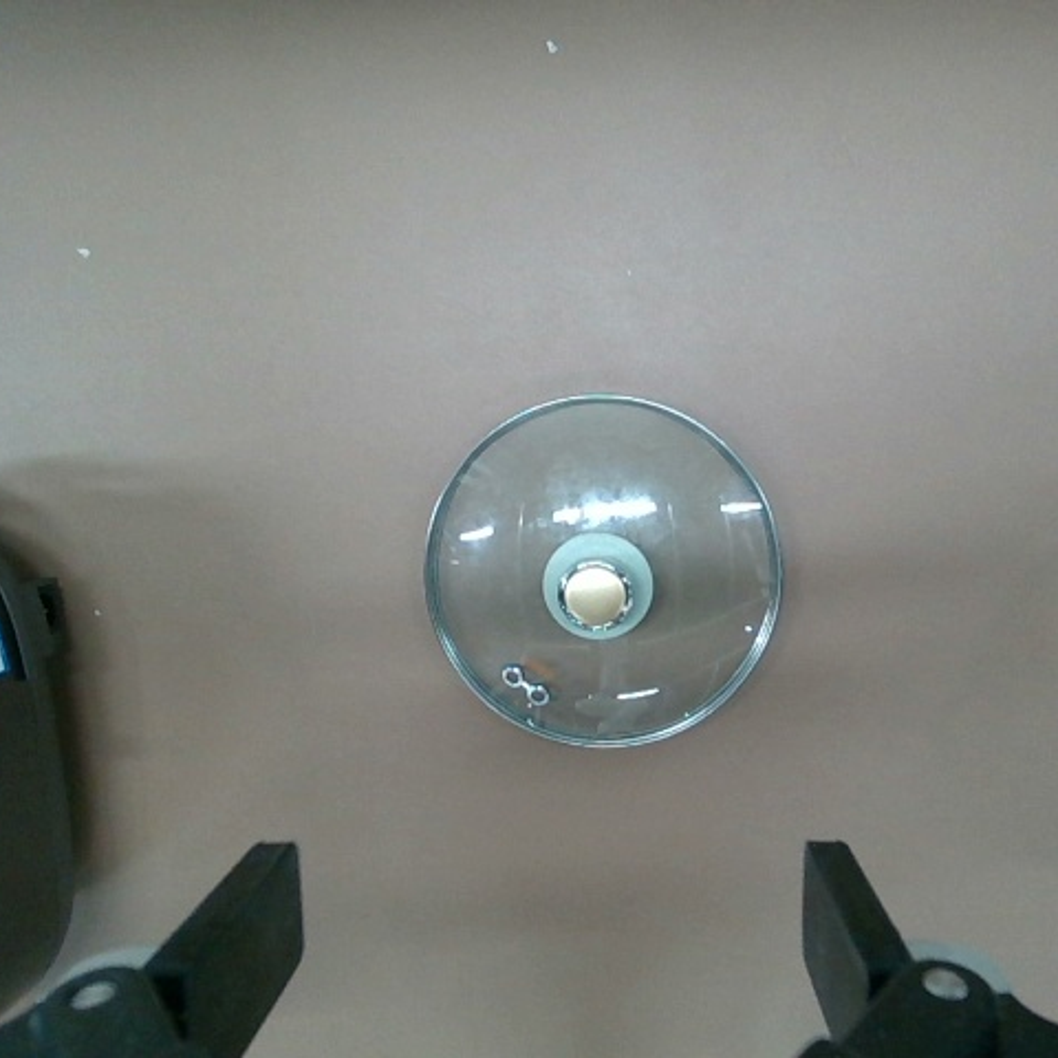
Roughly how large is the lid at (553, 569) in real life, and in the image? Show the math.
True span ~ 23.7 cm
Edge pixels: (426, 569), (779, 569)
Span in the image = 779 - 426 = 353 px
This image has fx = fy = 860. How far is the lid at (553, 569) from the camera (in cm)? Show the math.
Depth = focal length * true span / span in the image = 860 * 23.7 / 353 = 57.7 cm
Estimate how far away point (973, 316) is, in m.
0.54
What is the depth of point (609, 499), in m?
0.57
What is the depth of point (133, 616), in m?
0.60
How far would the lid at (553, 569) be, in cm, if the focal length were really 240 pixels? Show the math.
Depth = focal length * true span / span in the image = 240 * 23.7 / 353 = 16.1 cm
